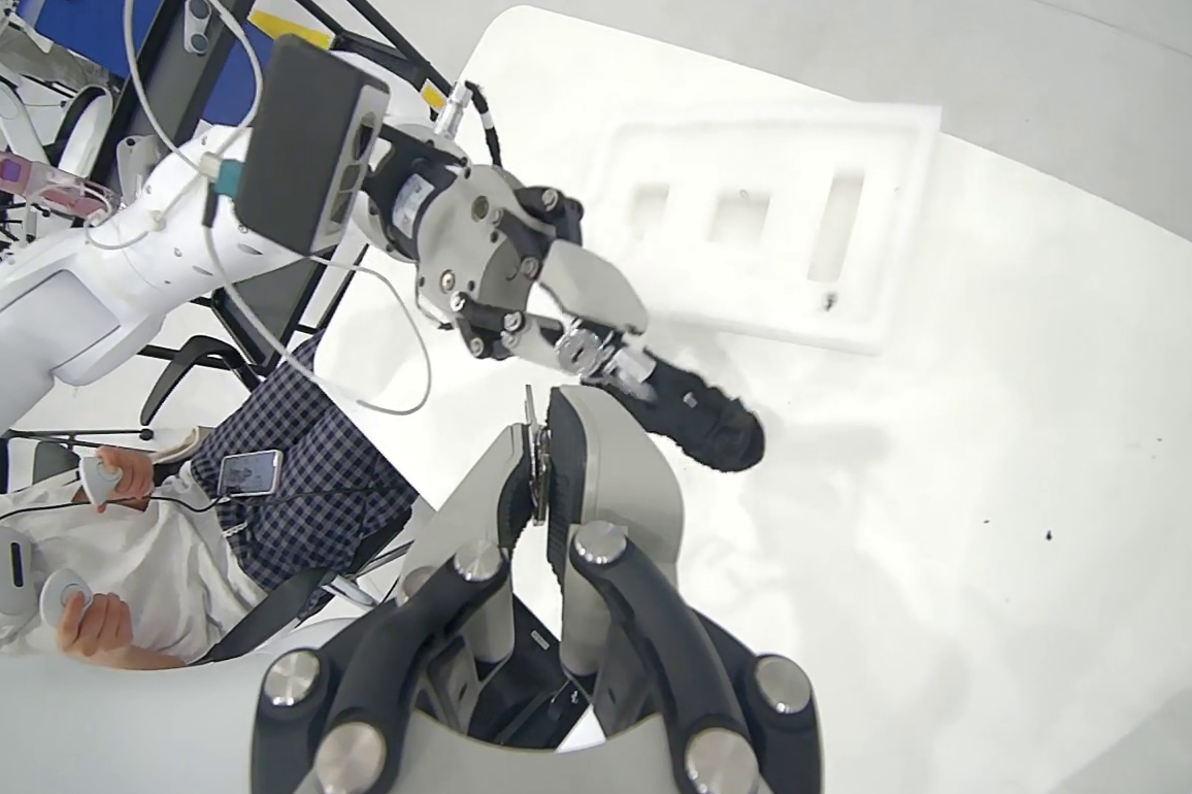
Next: overall length of the white foam tray. Looks like 0.313 m.
Tell me how wide the white foam tray is. roughly 0.216 m
Tell me how far into the scene the white foam tray sits, measured from the camera. Roughly 0.472 m.
